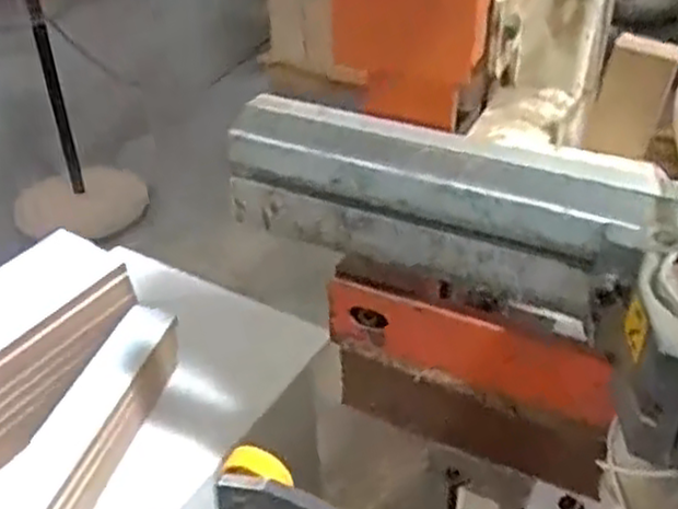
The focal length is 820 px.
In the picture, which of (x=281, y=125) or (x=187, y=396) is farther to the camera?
(x=187, y=396)

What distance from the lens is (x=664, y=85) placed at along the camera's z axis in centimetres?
37.3

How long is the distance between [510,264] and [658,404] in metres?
0.111

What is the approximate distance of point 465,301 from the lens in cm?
44.0

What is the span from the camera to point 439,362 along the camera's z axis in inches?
18.68

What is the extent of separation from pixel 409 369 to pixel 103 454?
0.292 meters

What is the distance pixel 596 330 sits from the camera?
0.389 meters

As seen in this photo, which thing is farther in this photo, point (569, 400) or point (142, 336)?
point (142, 336)

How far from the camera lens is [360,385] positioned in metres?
0.518

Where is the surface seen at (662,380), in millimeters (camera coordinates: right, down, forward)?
(122, 47, 318)

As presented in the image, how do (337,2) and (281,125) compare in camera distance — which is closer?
(337,2)

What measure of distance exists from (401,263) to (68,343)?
0.397 meters

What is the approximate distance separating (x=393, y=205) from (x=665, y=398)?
163mm

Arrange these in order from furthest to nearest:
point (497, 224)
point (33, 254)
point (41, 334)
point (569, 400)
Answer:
point (33, 254) → point (41, 334) → point (569, 400) → point (497, 224)

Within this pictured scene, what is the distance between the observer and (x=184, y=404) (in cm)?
75.4

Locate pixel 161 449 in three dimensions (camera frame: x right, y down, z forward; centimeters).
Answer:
(-16.2, 17.7, 74.6)

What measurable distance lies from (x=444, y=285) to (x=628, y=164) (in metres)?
0.110

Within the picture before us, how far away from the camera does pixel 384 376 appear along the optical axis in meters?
0.504

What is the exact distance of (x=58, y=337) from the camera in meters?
0.712

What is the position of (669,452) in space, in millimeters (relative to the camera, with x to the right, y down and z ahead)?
(130, 78, 333)

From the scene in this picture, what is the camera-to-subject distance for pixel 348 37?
0.435m

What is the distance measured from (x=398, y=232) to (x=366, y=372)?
116 millimetres

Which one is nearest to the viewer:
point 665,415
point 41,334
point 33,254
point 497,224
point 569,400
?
point 665,415
